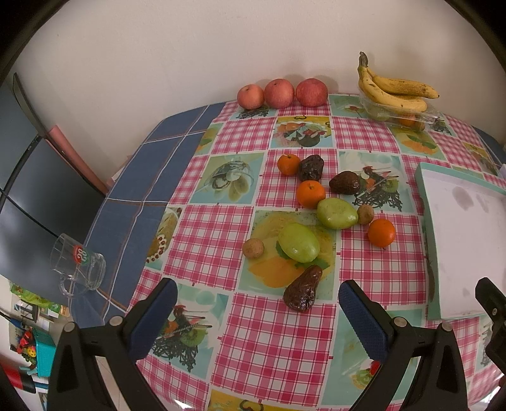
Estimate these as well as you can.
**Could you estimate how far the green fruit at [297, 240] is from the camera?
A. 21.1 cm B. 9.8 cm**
A

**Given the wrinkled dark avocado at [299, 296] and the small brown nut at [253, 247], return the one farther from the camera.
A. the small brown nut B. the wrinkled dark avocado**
A

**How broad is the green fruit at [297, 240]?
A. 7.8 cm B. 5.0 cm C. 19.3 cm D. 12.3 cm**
B

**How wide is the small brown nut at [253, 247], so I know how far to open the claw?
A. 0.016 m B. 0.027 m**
B

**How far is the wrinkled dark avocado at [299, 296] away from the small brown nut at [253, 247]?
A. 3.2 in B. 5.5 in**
A

